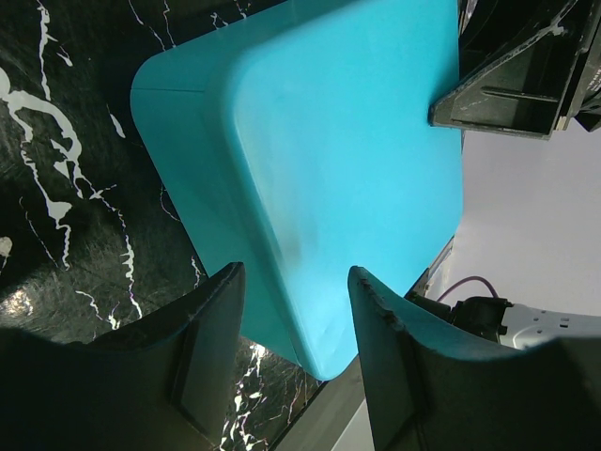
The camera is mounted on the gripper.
How far is the surface at (111, 318) from where the picture was taken?
1: 0.164 m 2: 0.358 m
1
How distant is the surface at (62, 418) from the surface at (578, 71)?
1: 0.145 m 2: 0.292 m 3: 0.206 m 4: 0.102 m
2
What distance is the surface at (578, 71) from the camera at?
1: 0.222 m 2: 0.380 m
1
I want to know how far the surface at (559, 225) is from the camera.
1: 1.750 m 2: 0.682 m 3: 0.426 m 4: 1.093 m
2
